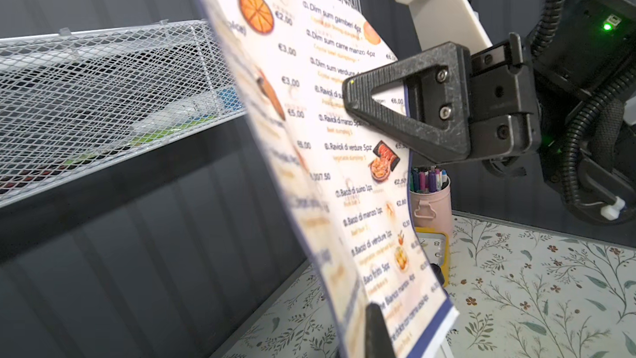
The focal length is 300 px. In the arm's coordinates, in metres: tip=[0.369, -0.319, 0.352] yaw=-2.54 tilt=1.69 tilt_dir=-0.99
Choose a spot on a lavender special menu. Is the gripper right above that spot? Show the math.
Lavender special menu: pixel (297, 39)
Going straight down, the gripper lands at: (363, 318)
Error right in the picture ≈ -0.014 m
Error up in the picture ≈ 0.064 m
Picture right, in the arm's axes = (cos(yaw), sin(yaw)) = (cos(-2.54), sin(-2.54)) = (-0.824, -0.566)
Picture up, in the arm's axes = (-sin(yaw), cos(yaw)) = (0.566, -0.824)
Move = error right · picture right + error up · picture up = -0.014 · (-0.824, -0.566) + 0.064 · (0.566, -0.824) = (0.048, -0.045) m
New position = tip + move = (0.369, -0.319) + (0.048, -0.045) = (0.417, -0.364) m
Distance to move = √(0.048² + (-0.045)²) = 0.066 m
Lined up (within 0.02 m)? 0.066 ≥ 0.02, so no
